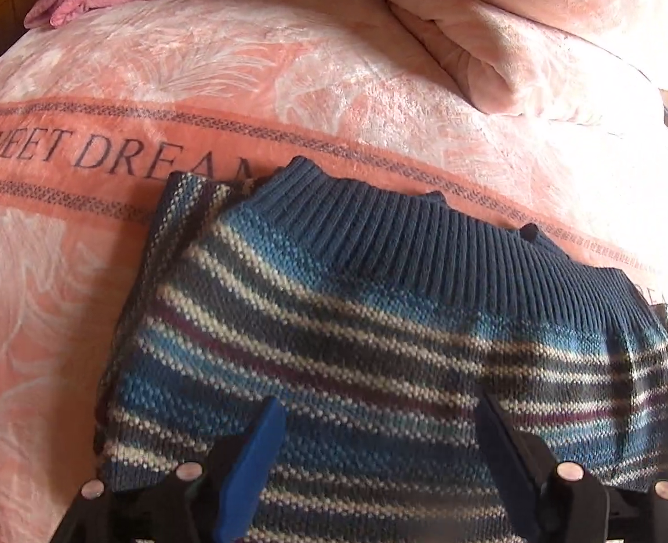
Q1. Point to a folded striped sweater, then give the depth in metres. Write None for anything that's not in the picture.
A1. (378,340), 0.207 m

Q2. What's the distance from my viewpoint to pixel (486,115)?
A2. 0.409 m from the camera.

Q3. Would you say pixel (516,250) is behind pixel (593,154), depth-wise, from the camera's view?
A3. no

